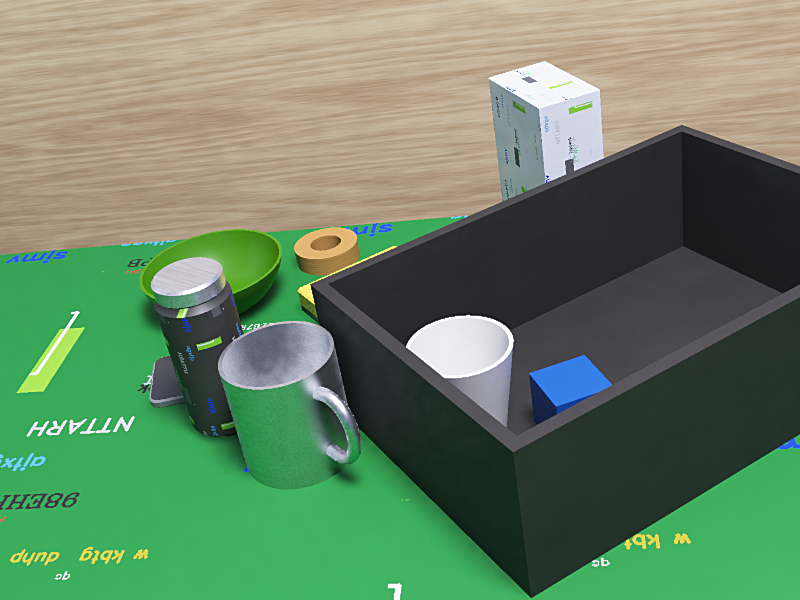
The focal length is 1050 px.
Question: Is the mug at (292,413) in excess of 30 centimeters from the lens?
Answer: yes

Question: Calculate the distance from the jar at (198,336) to the mug at (292,413). Measure in cm.
Answer: My estimate is 10.3 centimeters.

Question: Please tell me the depth of the jar at (198,336) as seen from the camera. Measure in cm.
Answer: The jar at (198,336) sits about 79.4 centimeters away.

Question: From this vantage point, how far off is the surface at (579,394)? Measure in cm.
Answer: Roughly 74.9 centimeters.

Question: Which of the surface at (688,587) and the surface at (686,188) is the camera farther from?
Answer: It would be the surface at (686,188).

Question: I'd like the distance from the camera to the surface at (607,173). Measure in cm.
Answer: I'd estimate 90.2 centimeters.

